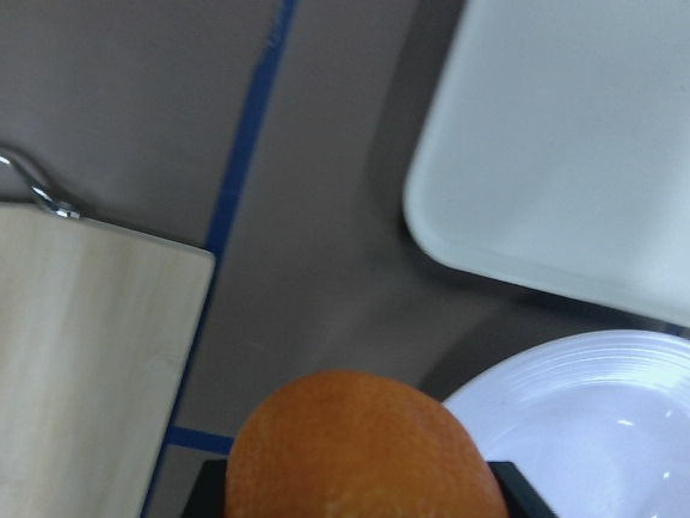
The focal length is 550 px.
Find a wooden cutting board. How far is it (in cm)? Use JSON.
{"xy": [62, 321], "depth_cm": 23.6}
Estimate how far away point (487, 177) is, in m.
0.251
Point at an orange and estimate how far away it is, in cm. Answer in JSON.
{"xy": [353, 476], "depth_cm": 10.9}
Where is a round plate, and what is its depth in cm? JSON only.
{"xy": [587, 411], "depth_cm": 27.0}
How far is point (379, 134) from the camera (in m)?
0.243
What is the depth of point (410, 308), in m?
0.263
